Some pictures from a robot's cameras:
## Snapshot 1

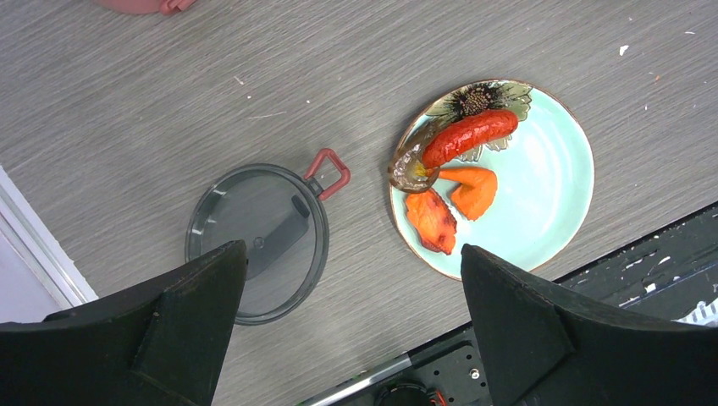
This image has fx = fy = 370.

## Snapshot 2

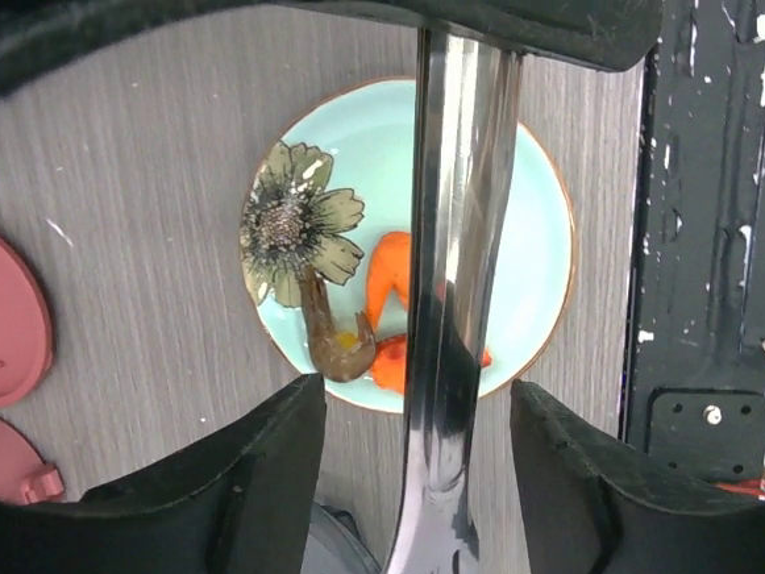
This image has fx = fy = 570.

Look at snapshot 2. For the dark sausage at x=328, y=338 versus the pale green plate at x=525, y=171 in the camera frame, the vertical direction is down.
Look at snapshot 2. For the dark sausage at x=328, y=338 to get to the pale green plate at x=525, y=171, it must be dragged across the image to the right.
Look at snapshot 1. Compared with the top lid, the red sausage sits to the right in the photo.
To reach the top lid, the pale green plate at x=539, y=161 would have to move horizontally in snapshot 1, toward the left.
